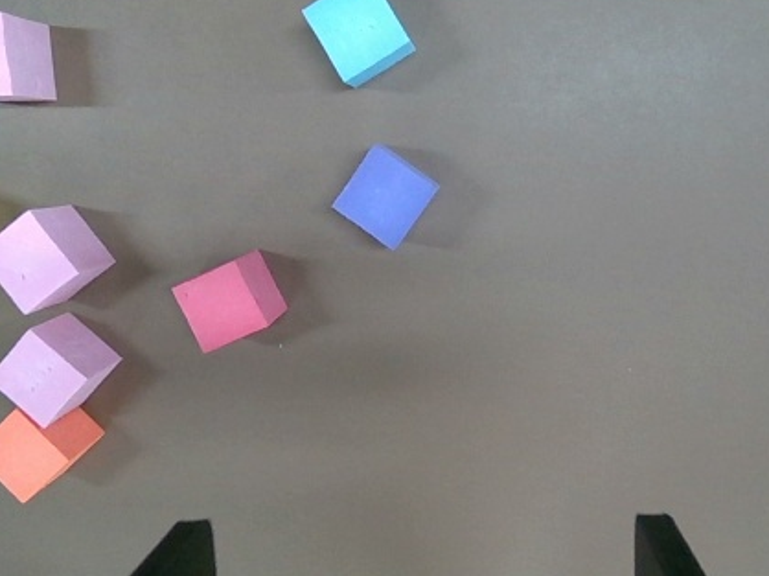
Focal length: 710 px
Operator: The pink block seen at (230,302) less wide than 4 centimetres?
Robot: no
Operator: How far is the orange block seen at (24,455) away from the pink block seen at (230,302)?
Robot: 22.6 centimetres
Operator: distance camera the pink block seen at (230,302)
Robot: 56.8 centimetres
